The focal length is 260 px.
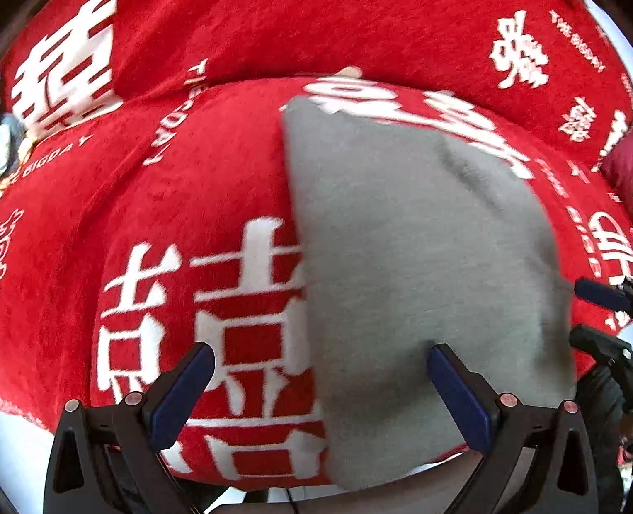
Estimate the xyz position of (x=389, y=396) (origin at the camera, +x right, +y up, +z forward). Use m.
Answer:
(0.036, -0.067, 0.108)

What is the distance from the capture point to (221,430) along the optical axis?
0.452 ft

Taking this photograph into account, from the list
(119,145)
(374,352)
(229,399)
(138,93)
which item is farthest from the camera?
(138,93)

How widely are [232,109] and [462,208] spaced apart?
0.30 m

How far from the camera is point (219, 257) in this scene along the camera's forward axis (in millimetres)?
176

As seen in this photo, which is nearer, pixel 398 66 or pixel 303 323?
pixel 303 323

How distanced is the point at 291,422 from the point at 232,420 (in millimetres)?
40

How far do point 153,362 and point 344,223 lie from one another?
163mm

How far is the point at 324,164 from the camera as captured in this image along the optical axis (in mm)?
166

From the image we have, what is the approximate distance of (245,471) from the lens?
0.14 meters

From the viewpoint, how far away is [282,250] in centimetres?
18.0

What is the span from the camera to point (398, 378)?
0.357 ft

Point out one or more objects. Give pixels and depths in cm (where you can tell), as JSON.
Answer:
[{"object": "folded grey garment", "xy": [421, 257], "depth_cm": 13.3}, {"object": "dark red cushion", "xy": [629, 170]}]

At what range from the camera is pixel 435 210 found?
155 millimetres

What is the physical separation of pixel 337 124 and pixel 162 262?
7.33 inches

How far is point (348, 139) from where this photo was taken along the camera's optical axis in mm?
193

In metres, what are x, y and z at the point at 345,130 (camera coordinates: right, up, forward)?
(0.025, 0.110, 0.203)

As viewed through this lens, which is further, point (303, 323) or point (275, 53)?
point (275, 53)
